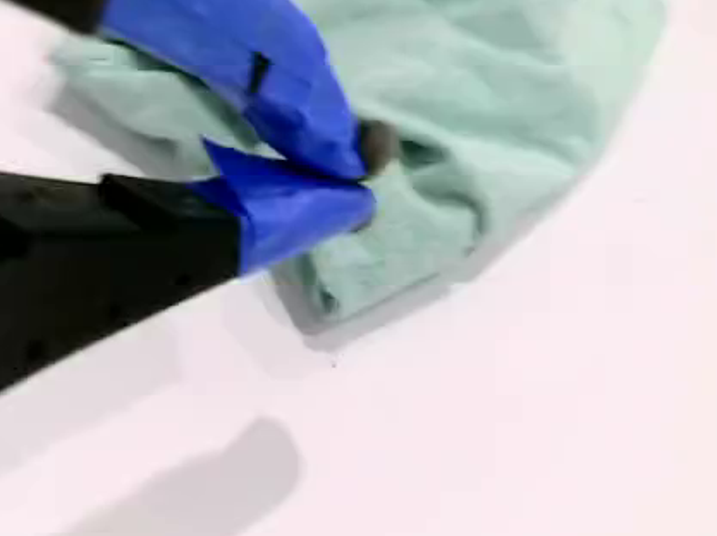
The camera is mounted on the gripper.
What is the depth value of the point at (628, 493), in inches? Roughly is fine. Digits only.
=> 6
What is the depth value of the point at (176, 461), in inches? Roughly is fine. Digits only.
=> 6
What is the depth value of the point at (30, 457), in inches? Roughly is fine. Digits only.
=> 6
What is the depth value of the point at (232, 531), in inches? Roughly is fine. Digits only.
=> 5
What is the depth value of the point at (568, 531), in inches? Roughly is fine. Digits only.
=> 5
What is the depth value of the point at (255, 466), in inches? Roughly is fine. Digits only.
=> 6
